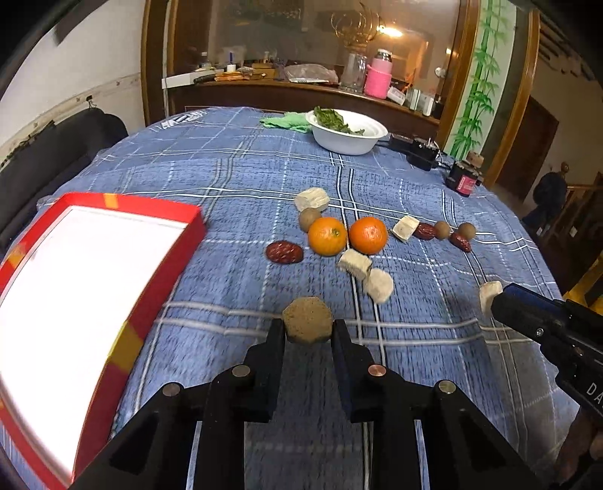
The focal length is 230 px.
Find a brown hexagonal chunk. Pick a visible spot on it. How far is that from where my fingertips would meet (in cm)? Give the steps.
Where the fingertips would meet: pixel (302, 328), depth: about 13.1 cm
Brown hexagonal chunk: pixel (306, 315), depth: about 11.6 cm
Ahead = object depth - fingertip depth = 11.6 - 13.1 = -1.5 cm
Right of the fingertips: about 0.2 cm
Down from the fingertips: about -1.1 cm
Straight-line distance = sqrt(ahead^2 + right^2 + down^2) = sqrt((-1.5)^2 + 0.2^2 + (-1.1)^2) = 1.9 cm
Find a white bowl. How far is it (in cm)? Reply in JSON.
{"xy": [346, 141], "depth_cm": 33.5}
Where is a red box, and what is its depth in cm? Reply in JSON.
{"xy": [166, 271], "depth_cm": 14.4}
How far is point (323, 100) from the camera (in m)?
0.626
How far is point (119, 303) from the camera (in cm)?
13.6
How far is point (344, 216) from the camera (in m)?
0.243
